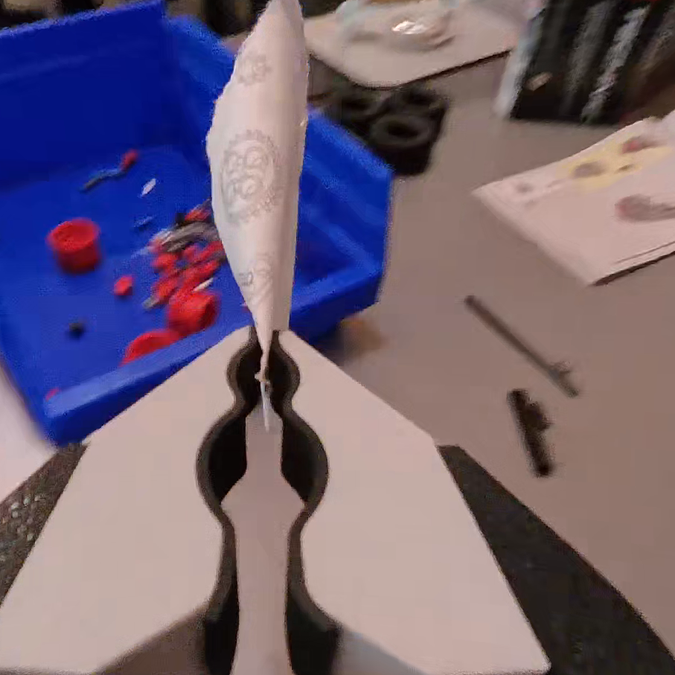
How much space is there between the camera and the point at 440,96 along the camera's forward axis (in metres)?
0.568

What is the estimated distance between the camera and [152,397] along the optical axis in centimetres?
10.5

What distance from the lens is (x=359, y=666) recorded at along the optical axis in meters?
0.066

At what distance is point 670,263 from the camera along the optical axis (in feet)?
1.543

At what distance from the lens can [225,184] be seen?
141 mm

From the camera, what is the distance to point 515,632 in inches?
2.69

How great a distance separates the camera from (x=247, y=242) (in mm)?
135

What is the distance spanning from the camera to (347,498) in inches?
3.38
